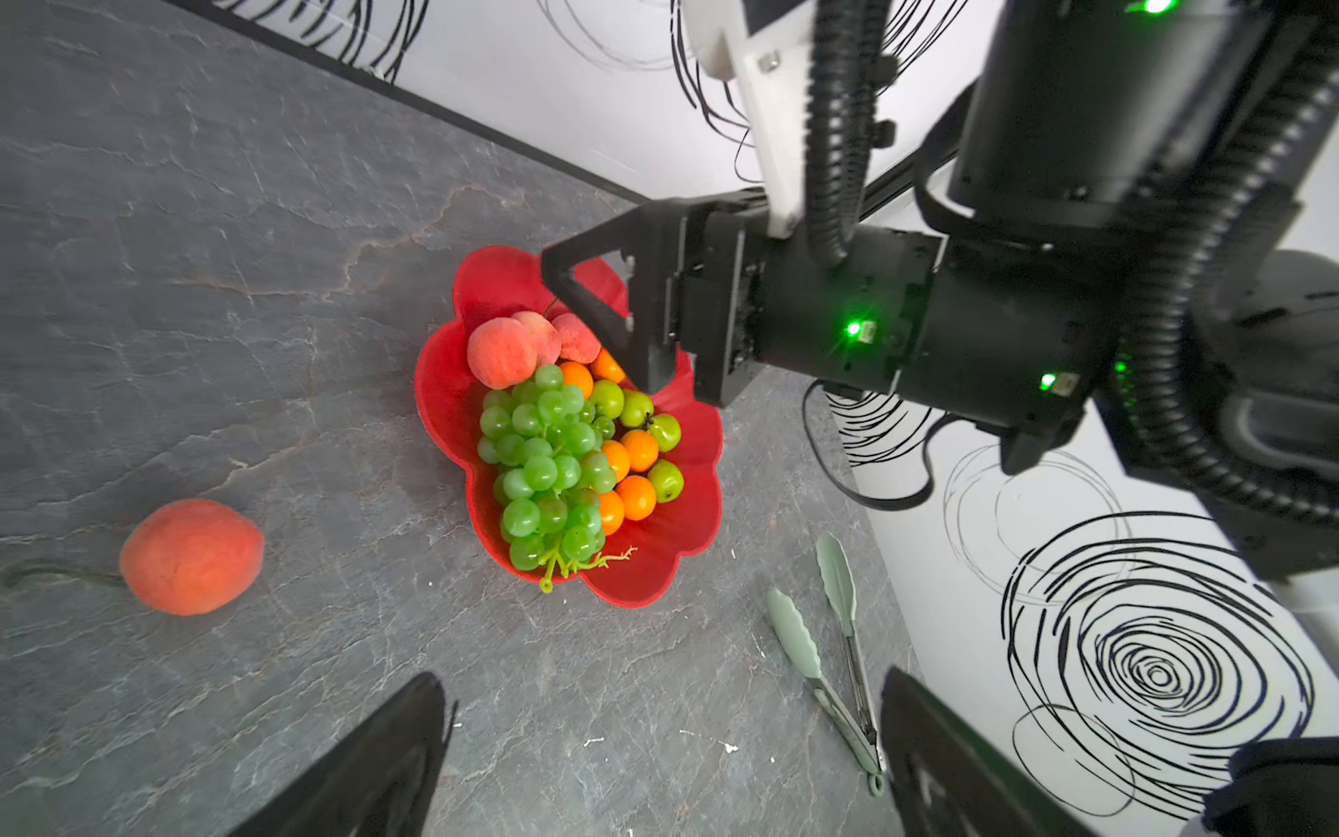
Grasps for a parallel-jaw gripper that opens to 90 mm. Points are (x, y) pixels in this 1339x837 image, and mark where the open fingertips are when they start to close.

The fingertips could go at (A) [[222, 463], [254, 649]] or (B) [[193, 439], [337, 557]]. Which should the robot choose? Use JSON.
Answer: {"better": "A", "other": "slips"}

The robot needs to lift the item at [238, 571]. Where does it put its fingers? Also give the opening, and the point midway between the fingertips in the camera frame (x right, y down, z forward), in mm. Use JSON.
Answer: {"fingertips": [[78, 574], [289, 555]], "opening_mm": 63, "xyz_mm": [-201, 55, 200]}

